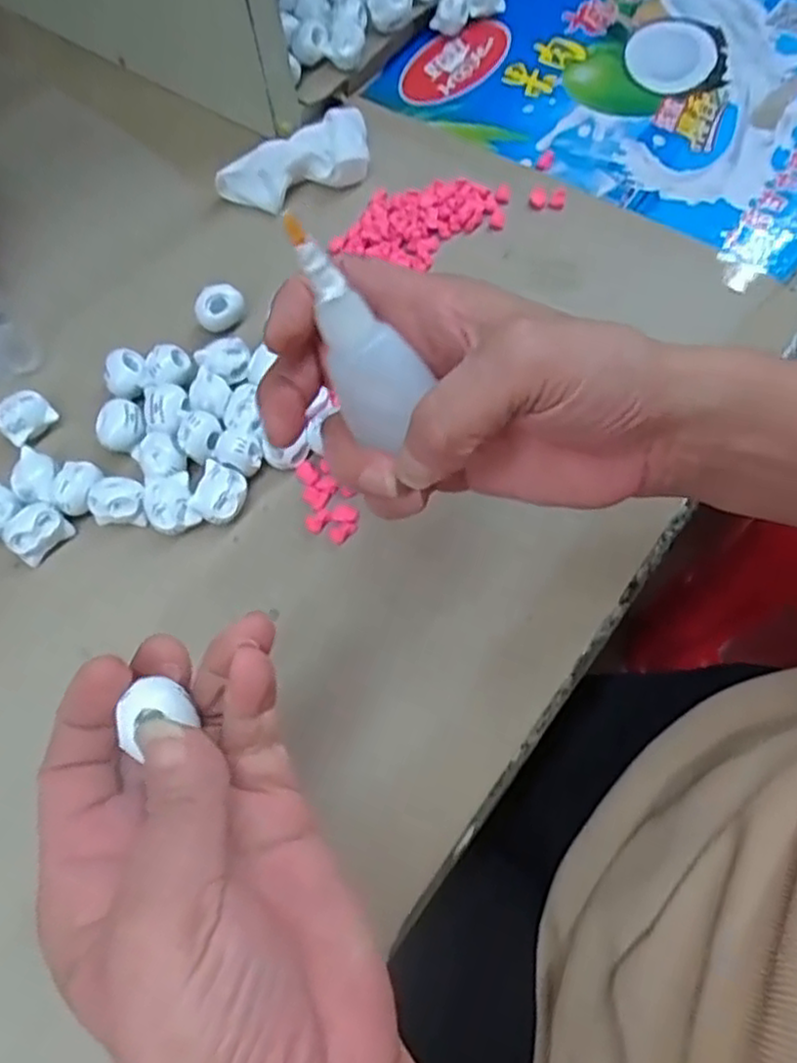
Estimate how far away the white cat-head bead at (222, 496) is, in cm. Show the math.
Endpoints: (231, 468), (209, 523)
Physical span ≈ 2.7 cm
Span in the image = √((231 - 209)² + (523 - 468)²) = 59 px
Focal length ≈ 720 px
Depth = focal length × physical span / span in the image = 720 × 2.7 / 59 = 32.9 cm
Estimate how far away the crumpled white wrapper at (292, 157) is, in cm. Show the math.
Endpoints: (220, 196), (366, 125)
Physical span ≈ 9.5 cm
Span in the image = √((366 - 220)² + (196 - 125)²) = 162 px
Depth = focal length × physical span / span in the image = 720 × 9.5 / 162 = 42.2 cm
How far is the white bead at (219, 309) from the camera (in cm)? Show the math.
Endpoints: (194, 309), (245, 309)
Physical span ≈ 2.7 cm
Span in the image = 245 - 194 = 51 px
Depth = focal length × physical span / span in the image = 720 × 2.7 / 51 = 38.1 cm
